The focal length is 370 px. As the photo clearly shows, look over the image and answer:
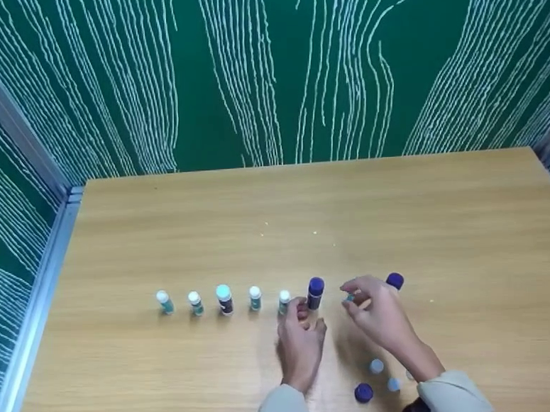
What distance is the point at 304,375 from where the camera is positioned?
571mm

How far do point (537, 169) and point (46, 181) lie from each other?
1156 mm

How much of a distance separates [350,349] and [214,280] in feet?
0.96

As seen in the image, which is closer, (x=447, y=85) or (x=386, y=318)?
(x=386, y=318)

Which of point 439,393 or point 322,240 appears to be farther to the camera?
point 322,240

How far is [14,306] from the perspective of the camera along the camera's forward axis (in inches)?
28.95

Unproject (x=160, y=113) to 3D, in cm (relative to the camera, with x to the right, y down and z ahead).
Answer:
(-25.1, -20.3, 79.6)

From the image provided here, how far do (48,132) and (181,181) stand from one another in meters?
0.33

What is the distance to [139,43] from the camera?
26.26 inches

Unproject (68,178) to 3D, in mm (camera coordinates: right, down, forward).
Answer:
(-546, -75, 930)

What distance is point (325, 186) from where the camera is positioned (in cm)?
90.9

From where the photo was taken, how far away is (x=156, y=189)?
908 millimetres

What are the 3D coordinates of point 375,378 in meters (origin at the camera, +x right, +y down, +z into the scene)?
(0.167, 0.293, 0.655)

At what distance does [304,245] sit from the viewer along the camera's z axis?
0.82 meters

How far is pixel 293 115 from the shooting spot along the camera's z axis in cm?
84.3

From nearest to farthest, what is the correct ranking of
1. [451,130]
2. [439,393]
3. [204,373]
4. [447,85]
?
[439,393] → [204,373] → [447,85] → [451,130]

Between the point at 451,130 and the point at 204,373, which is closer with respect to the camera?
the point at 204,373

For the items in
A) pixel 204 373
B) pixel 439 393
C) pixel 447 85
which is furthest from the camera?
pixel 447 85

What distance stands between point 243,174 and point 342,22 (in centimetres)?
40.5

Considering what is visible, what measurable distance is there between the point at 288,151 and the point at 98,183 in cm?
50.1

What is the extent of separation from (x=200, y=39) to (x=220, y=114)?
0.17 m

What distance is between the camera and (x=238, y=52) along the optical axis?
0.70 metres

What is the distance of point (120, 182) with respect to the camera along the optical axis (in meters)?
0.94
